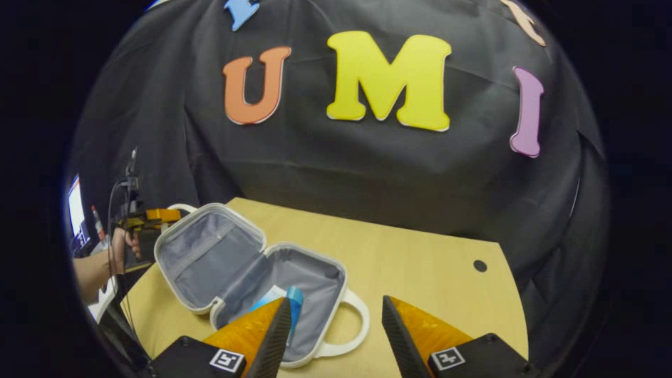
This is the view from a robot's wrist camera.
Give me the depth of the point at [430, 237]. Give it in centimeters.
68.7 cm.
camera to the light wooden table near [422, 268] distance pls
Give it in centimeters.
55.5 cm.
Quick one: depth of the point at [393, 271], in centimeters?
54.9 cm.
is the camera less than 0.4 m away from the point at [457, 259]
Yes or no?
No.
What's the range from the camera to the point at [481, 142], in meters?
0.559 m.
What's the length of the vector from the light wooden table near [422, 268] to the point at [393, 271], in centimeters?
8.3 cm.
